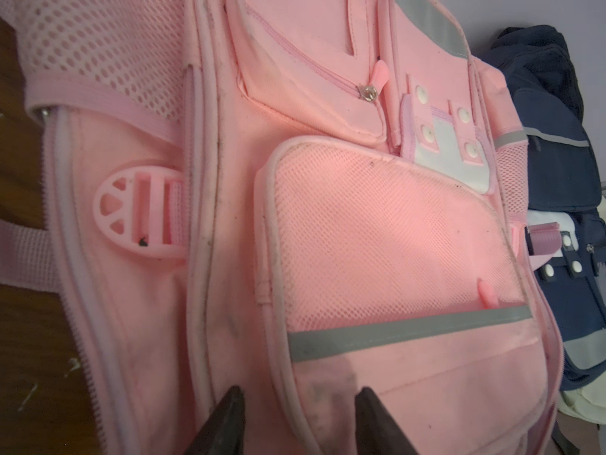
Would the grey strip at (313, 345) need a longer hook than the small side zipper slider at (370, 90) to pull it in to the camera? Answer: no
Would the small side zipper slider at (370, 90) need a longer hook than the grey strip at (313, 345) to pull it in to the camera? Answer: yes
